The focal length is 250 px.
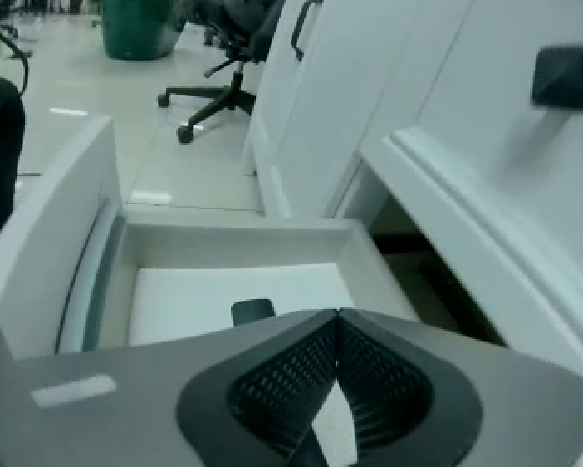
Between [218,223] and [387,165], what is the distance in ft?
0.495

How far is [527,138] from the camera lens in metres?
0.079

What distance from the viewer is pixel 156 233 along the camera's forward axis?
0.207 m

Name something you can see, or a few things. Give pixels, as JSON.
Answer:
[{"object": "drawer", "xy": [53, 248]}]

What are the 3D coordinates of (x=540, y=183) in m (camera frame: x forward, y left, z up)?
(0.076, -0.109, 0.018)

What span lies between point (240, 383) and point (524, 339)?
0.396 ft

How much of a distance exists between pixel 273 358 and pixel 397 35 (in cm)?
23.5

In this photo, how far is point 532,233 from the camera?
0.272 feet

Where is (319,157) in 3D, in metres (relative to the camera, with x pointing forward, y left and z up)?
(0.305, -0.034, 0.096)

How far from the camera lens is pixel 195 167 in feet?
2.888

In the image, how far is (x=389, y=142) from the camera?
0.177 meters

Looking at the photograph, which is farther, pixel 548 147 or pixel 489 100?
pixel 489 100

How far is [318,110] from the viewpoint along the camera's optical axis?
0.312 m

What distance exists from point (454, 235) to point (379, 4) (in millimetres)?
233

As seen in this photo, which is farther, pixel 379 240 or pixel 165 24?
pixel 165 24

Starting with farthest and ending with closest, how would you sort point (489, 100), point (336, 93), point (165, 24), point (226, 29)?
point (165, 24) > point (226, 29) > point (336, 93) > point (489, 100)

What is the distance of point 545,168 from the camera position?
0.073m

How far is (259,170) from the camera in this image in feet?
2.019
